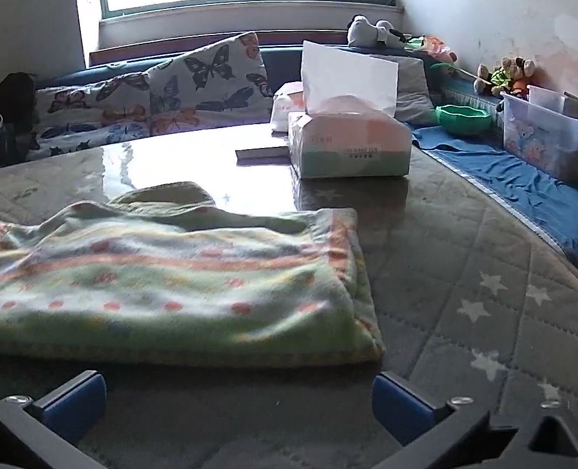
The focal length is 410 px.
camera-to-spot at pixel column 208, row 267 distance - 24 centimeters
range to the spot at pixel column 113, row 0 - 230 centimeters
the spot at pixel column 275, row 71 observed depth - 194 centimeters
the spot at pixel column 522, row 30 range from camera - 159 centimeters
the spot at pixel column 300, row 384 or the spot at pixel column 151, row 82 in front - The spot at pixel column 300, row 384
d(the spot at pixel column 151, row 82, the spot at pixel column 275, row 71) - 60 centimeters
